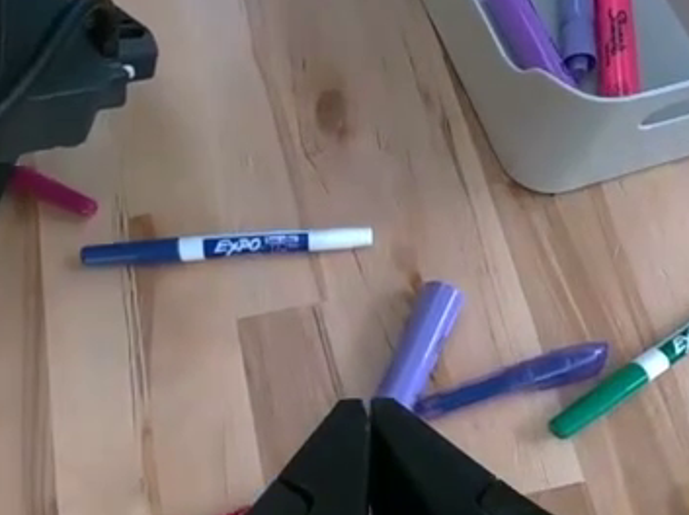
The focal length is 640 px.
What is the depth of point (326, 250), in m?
0.305
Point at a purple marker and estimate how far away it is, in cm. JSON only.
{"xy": [527, 39], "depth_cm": 32.1}
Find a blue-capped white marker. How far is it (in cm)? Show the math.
Location: (186, 248)
Edge pixels: (83, 257), (371, 234)
Apparent size = sqrt((371 - 83)^2 + (257 - 234)^2) = 289 px
True size: about 13.7 cm
Depth = focal length * true size / apparent size = 640 * 13.7 / 289 = 30.3 cm
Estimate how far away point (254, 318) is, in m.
0.295
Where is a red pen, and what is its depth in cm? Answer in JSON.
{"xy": [615, 10], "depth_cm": 32.3}
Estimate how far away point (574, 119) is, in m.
0.251
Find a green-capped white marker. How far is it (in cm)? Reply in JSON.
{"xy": [619, 385], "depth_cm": 26.9}
